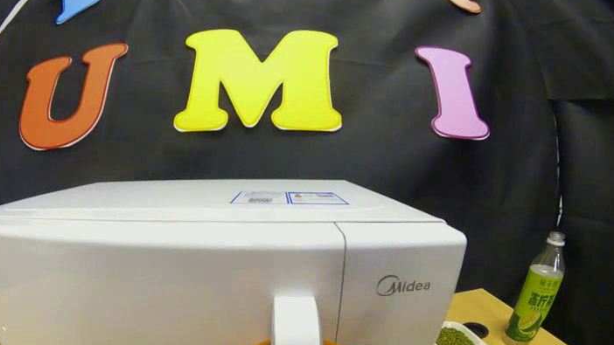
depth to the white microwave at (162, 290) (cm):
12.0
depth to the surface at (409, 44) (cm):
60.4
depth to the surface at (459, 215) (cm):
56.7
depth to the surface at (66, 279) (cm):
11.1
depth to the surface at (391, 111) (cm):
57.9
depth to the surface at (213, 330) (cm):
12.3
